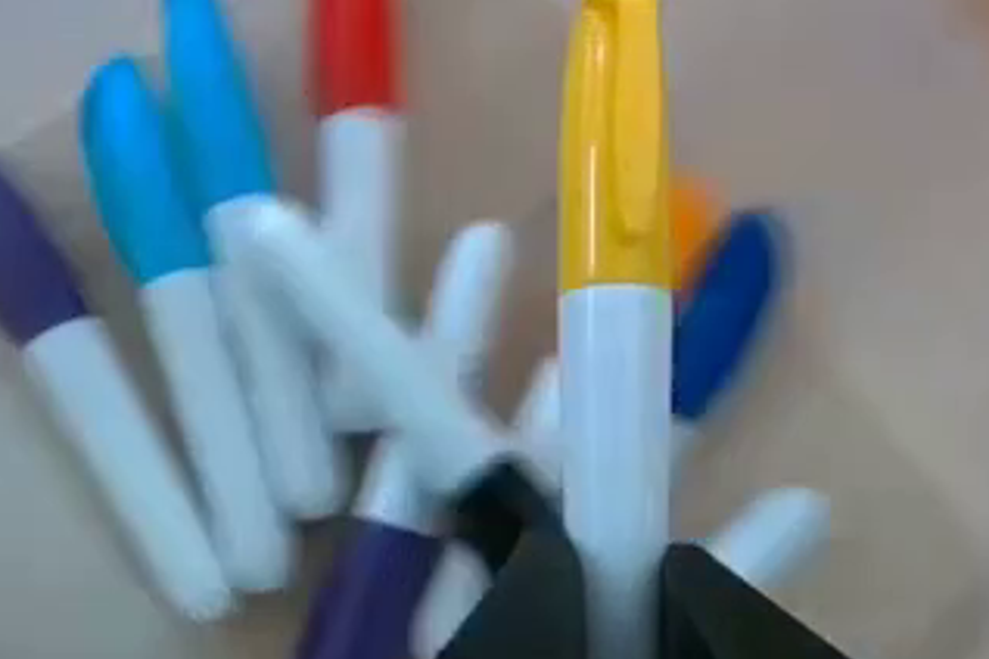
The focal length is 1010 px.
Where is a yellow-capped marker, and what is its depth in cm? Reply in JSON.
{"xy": [617, 309], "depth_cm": 10.5}
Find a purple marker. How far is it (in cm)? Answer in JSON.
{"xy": [349, 651], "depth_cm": 14.4}
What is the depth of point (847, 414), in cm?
16.9
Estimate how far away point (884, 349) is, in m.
0.171
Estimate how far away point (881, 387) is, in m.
0.171
